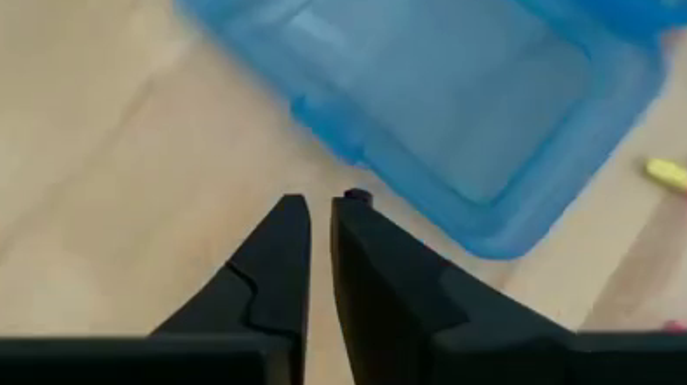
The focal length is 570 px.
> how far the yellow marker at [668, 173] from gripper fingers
about 25.6 cm
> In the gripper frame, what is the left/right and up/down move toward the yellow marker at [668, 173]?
right: 19.2 cm, down: 6.8 cm
